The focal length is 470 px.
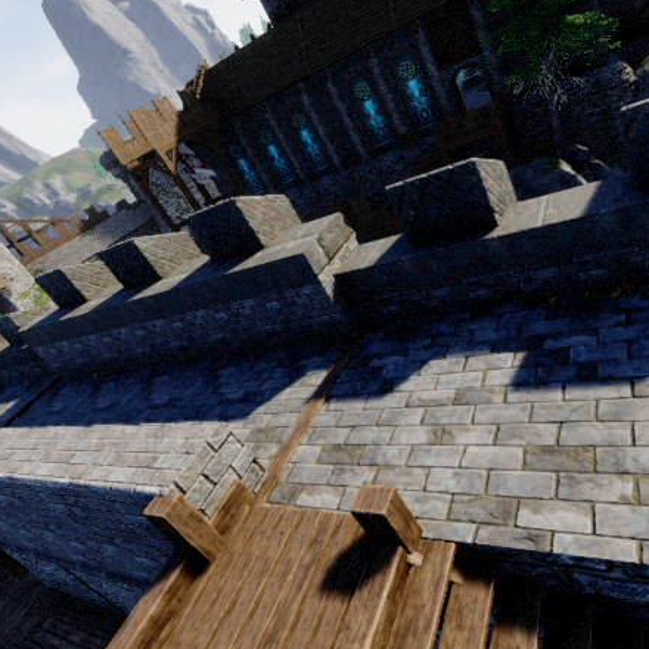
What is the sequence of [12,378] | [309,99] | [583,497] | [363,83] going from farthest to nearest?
[309,99], [363,83], [12,378], [583,497]

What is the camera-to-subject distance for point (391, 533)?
403 centimetres

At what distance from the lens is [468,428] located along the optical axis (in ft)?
16.3

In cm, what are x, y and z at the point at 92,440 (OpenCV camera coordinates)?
(-310, 155, 700)

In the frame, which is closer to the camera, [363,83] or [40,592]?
[40,592]

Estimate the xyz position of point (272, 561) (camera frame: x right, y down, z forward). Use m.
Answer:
(-0.46, 2.26, 4.76)

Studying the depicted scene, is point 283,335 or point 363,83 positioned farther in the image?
point 363,83

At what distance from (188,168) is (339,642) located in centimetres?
2962

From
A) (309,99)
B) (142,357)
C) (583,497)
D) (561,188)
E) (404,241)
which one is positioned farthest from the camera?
(309,99)

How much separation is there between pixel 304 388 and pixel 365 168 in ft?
80.8

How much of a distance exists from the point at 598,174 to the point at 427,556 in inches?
888

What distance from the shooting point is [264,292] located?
8.05 metres

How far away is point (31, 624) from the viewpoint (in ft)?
53.3

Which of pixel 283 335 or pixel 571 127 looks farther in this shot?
pixel 571 127

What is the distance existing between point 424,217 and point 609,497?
4149 millimetres

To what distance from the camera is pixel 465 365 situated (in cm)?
581

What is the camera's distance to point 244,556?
5.01 m

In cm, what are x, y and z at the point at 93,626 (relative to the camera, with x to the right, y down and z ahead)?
(-635, 843, 1474)

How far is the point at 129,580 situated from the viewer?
27.2 ft

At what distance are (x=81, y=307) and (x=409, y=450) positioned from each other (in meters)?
9.57

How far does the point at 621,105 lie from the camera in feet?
66.4

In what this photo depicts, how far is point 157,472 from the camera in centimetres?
543

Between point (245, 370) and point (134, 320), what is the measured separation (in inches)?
123
